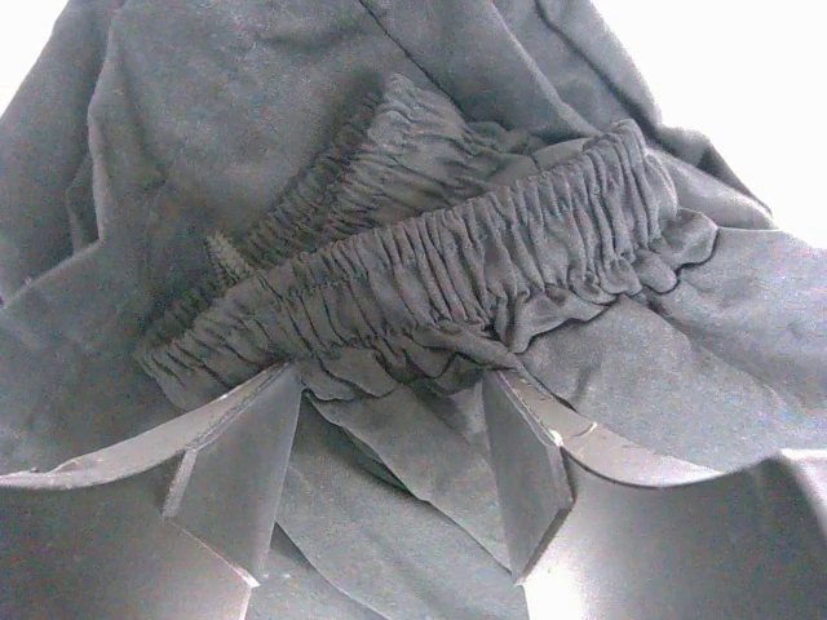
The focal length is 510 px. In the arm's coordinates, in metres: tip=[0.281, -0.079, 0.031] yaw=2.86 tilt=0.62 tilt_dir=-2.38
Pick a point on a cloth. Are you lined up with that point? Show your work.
Cloth: at (521, 216)
Where the gripper would land if lowered vertically: (397, 372)
Offset right in the picture ≈ 0.023 m
Offset up in the picture ≈ 0.048 m
Picture right, in the arm's axes = (cos(yaw), sin(yaw)) = (cos(2.86), sin(2.86)) = (-0.961, 0.278)
Picture up, in the arm's axes = (-sin(yaw), cos(yaw)) = (-0.278, -0.961)
Move = offset right × picture right + offset up × picture up = 0.023 × (-0.961, 0.278) + 0.048 × (-0.278, -0.961) = (-0.035, -0.040) m
Goal = tip + move = (0.281, -0.079) + (-0.035, -0.040) = (0.246, -0.119) m
Length of the move = √((-0.035)² + (-0.040)²) = 0.053 m
Lined up (within 0.02 m)? 0.053 ≥ 0.02, so no
